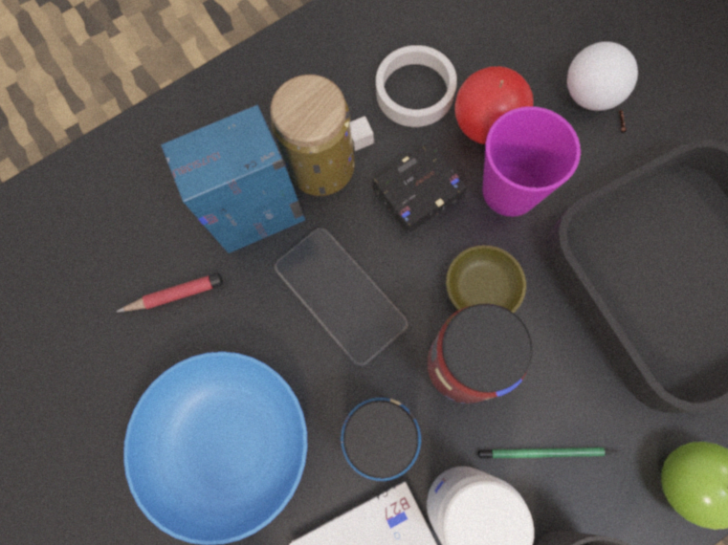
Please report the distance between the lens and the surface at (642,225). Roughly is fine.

0.63 metres

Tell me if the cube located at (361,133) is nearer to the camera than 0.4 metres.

no

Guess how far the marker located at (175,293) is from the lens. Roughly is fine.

0.62 metres

